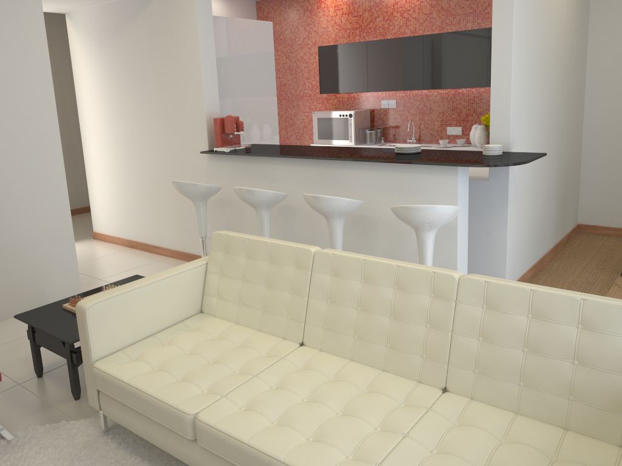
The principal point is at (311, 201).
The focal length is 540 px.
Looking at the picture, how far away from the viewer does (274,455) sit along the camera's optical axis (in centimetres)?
195

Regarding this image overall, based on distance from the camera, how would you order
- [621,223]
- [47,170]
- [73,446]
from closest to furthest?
[73,446], [47,170], [621,223]

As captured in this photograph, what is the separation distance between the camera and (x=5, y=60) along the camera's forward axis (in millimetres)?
4250

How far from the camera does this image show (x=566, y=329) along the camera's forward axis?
204cm

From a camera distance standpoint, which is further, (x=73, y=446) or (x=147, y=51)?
(x=147, y=51)

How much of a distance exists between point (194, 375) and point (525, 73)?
11.0ft

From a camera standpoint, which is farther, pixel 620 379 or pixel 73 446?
pixel 73 446

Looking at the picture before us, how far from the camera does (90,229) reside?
24.3 feet

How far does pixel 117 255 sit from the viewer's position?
241 inches

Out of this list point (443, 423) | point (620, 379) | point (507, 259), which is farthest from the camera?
point (507, 259)

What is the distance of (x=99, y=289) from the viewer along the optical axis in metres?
3.82

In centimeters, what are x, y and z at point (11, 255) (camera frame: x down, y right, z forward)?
(44, -246, 442)

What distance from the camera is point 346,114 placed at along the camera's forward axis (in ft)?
24.1

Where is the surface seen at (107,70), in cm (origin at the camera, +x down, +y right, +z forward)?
(-147, -228, 604)

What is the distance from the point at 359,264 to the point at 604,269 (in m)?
3.43

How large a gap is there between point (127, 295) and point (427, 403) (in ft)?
5.29

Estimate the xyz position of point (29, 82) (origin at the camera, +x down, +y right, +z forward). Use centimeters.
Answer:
(-98, -231, 440)

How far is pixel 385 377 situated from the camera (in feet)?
7.95

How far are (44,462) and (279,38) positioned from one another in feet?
22.9

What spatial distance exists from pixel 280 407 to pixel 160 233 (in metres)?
4.09

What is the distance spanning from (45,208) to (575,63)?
5239 millimetres

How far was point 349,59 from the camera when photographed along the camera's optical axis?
23.9ft

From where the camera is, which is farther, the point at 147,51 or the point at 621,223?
the point at 621,223
